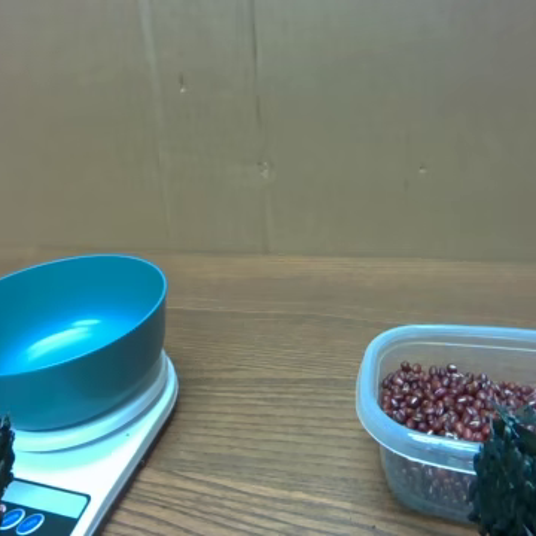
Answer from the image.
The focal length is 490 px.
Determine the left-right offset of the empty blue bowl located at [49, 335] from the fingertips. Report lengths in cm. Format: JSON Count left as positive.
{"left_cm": 17.5}
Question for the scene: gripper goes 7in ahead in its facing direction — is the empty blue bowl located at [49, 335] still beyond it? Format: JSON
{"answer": true}
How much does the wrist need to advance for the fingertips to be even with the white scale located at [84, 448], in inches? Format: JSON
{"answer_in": 6.7}
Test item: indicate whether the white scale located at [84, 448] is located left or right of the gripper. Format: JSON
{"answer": "left"}
